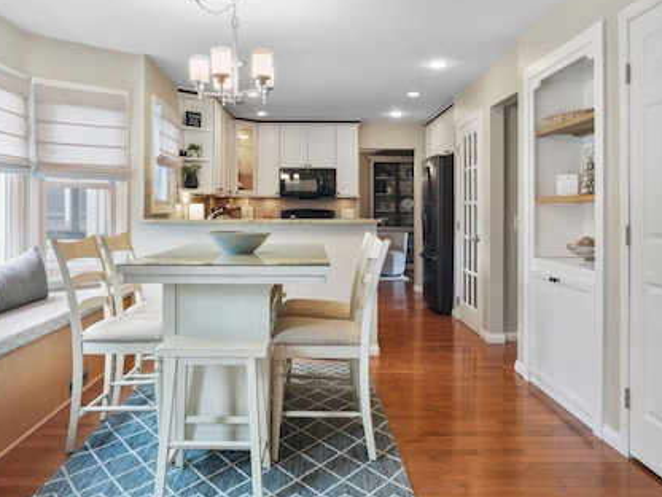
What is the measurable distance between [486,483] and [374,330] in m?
2.08

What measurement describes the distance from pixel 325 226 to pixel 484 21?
1793mm

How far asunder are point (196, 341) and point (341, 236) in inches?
83.7

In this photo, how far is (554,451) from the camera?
2627 mm

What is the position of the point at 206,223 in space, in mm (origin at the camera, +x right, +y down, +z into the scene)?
(-950, -191, 3995)

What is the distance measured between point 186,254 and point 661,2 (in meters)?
2.36

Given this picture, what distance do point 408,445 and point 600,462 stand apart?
86 centimetres

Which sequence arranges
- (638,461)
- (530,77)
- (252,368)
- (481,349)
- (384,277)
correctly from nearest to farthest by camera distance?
(252,368) < (638,461) < (530,77) < (481,349) < (384,277)

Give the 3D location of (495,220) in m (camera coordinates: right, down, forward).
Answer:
(1.42, -0.25, 4.65)

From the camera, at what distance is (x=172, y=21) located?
333cm

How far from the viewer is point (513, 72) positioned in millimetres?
4055

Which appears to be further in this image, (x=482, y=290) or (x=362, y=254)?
(x=482, y=290)

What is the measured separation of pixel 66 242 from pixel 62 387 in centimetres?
107

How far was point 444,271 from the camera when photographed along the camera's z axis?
18.9 feet

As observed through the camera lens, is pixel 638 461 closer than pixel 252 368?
No

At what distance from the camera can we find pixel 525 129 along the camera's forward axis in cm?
350

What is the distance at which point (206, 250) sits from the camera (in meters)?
2.80

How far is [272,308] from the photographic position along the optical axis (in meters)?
2.77

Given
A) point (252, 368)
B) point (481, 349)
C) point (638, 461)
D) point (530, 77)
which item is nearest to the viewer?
point (252, 368)

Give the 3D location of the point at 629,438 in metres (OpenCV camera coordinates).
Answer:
(1.38, 0.88, 2.59)

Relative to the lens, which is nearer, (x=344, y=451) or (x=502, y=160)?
(x=344, y=451)

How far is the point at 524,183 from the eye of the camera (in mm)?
3576

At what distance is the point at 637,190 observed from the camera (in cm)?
243
